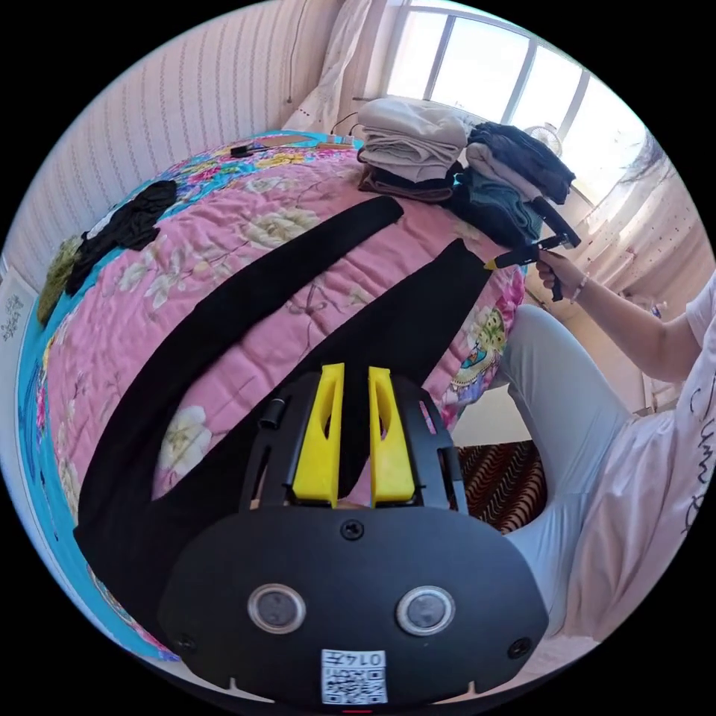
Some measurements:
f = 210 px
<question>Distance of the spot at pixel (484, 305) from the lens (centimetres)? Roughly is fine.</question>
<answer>~37 centimetres.</answer>
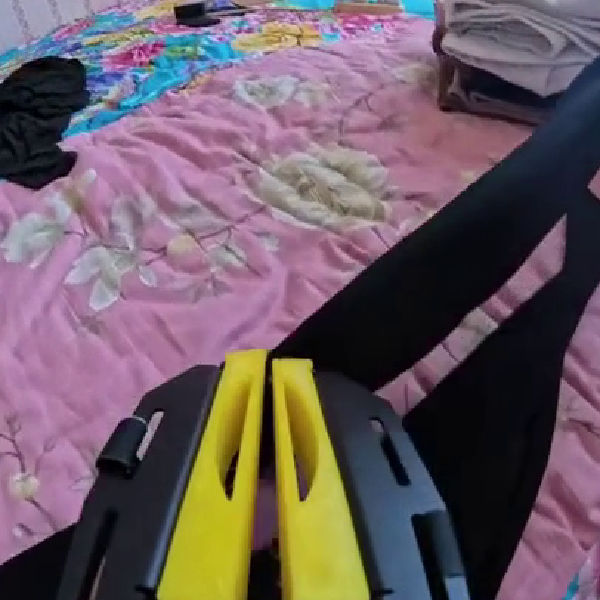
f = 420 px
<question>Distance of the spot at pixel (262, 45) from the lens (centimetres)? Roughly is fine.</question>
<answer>~86 centimetres.</answer>
